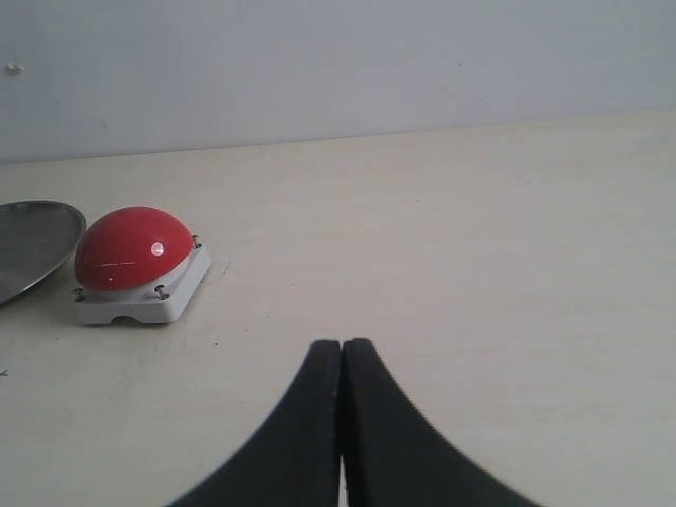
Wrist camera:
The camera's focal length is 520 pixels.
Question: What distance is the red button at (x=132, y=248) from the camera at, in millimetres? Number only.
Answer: 390

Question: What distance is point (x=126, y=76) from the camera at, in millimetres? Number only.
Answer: 638

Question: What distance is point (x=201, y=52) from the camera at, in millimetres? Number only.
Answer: 615

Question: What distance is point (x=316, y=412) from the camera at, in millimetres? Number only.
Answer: 85

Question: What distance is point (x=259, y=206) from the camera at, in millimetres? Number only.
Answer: 547

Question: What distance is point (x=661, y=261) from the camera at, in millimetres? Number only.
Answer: 409

